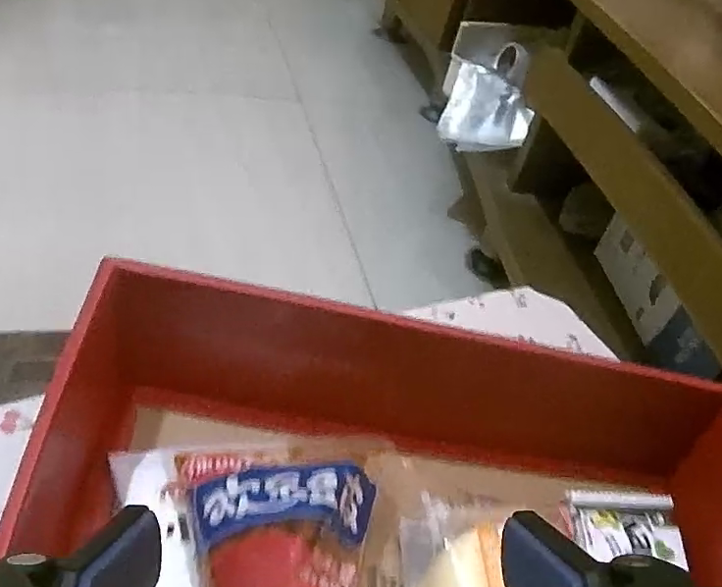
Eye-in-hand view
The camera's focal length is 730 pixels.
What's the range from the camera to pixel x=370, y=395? Measured from the camera, pixel x=370, y=395 is 31 cm away.
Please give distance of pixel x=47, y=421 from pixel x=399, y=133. A string stretched from pixel x=47, y=421 to pixel x=399, y=133 would measure 104 cm.
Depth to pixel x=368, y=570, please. From the viewpoint of this photo, pixel x=368, y=570 is 23 cm away.
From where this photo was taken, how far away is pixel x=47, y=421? Measured from the camera, pixel x=47, y=421 is 21 cm away.
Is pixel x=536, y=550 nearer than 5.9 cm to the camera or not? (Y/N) N
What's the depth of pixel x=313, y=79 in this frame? The range from the camera to pixel x=313, y=79 is 129 cm.
